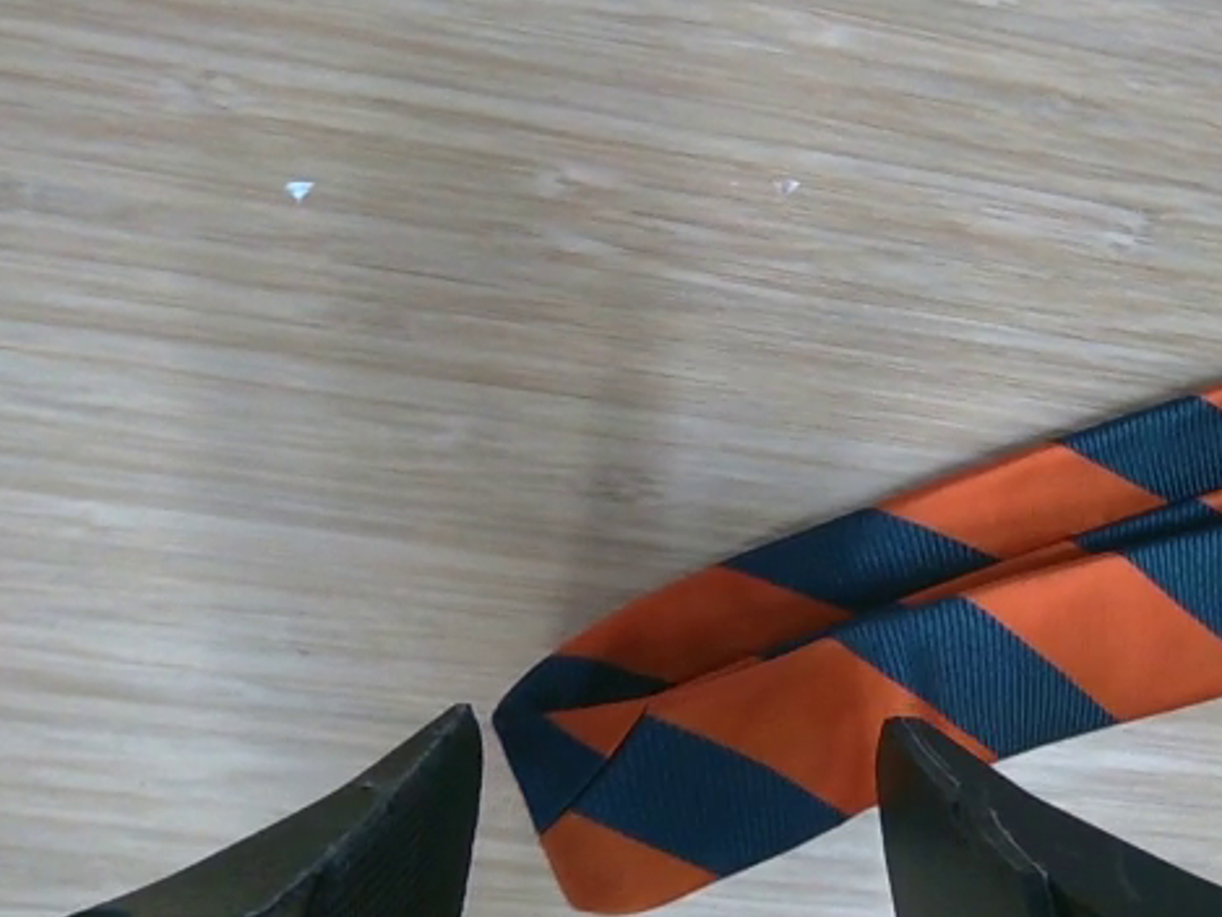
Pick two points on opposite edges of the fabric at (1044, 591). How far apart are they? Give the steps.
Physical span ≈ 5.2 cm
Endpoints: (1000, 460), (1091, 726)
Span in the image = √((1091 − 1000)² + (726 − 460)²) = 281 px
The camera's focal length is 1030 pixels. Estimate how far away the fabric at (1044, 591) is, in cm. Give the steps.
Depth = focal length × physical span ÷ span in the image = 1030 × 5.2 ÷ 281 = 19.1 cm
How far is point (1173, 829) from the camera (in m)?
0.204
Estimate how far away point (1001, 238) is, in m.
0.183
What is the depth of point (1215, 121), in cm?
18.4
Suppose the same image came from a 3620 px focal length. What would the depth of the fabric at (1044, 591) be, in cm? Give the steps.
Depth = focal length × physical span ÷ span in the image = 3620 × 5.2 ÷ 281 = 67.0 cm
